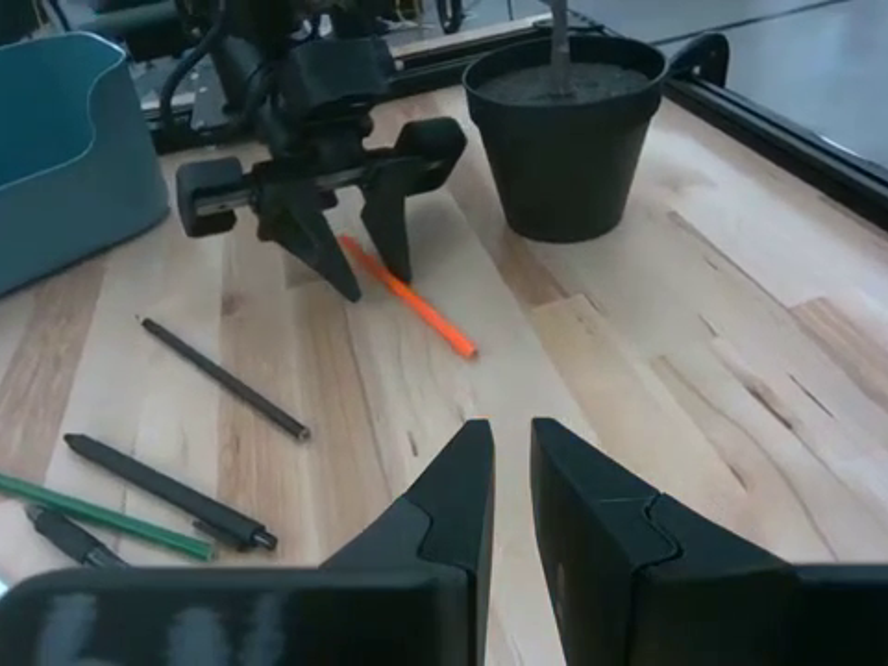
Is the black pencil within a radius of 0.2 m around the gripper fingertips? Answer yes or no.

no

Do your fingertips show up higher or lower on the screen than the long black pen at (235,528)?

higher

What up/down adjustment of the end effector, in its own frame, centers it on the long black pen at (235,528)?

down by 0.111 m

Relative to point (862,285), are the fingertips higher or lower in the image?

lower

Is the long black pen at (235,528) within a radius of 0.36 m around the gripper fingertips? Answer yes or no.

yes

